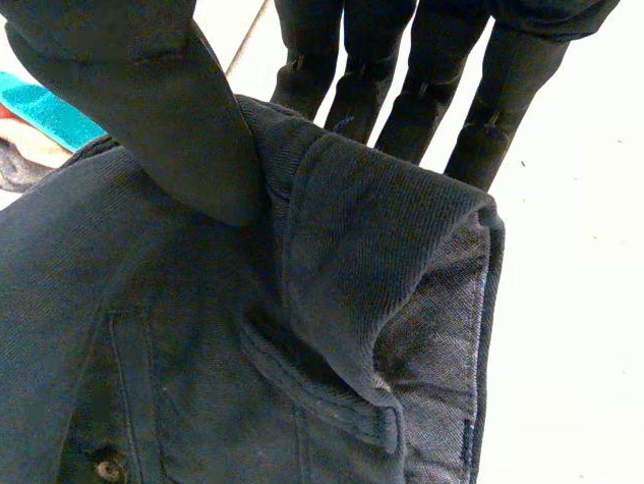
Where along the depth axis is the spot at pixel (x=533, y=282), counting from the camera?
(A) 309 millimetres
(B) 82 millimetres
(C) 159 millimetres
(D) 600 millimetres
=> (D) 600 millimetres
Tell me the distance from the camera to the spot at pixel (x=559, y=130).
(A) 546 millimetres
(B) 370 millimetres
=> (A) 546 millimetres
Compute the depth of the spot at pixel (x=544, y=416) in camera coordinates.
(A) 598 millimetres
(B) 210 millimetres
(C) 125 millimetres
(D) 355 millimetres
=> (A) 598 millimetres
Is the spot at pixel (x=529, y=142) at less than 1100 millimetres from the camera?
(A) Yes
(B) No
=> (A) Yes
